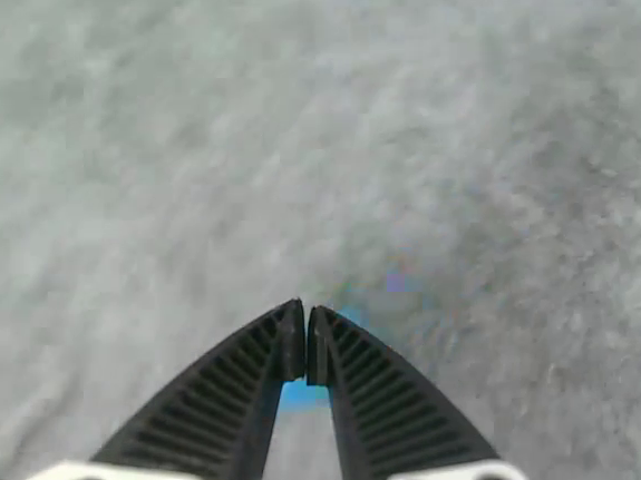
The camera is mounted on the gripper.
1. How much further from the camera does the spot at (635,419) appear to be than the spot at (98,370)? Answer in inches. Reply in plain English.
Around 1.1 inches deeper.
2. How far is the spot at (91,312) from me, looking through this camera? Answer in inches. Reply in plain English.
The depth is 5.6 inches.
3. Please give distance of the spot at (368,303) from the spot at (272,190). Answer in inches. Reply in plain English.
Around 1.8 inches.
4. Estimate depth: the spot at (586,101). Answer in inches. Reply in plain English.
Around 6.5 inches.
